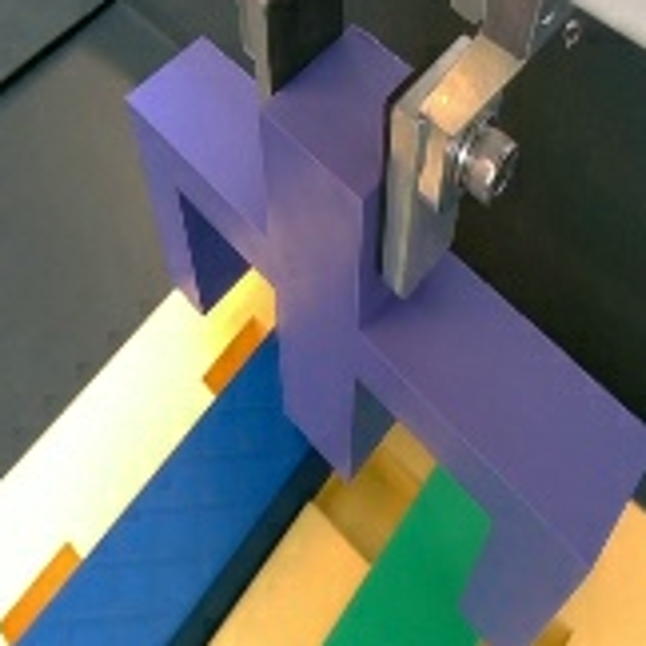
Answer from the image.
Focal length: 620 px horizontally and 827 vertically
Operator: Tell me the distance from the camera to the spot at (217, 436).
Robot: roughly 22.4 centimeters
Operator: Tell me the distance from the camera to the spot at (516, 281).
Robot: roughly 32.8 centimeters
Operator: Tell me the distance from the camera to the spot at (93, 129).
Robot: roughly 40.9 centimeters
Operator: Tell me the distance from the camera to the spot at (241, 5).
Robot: roughly 13.9 centimeters
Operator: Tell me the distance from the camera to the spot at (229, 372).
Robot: roughly 28.3 centimeters
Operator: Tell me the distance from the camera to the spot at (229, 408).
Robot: roughly 22.8 centimeters
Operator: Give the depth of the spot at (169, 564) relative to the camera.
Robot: roughly 20.5 centimeters
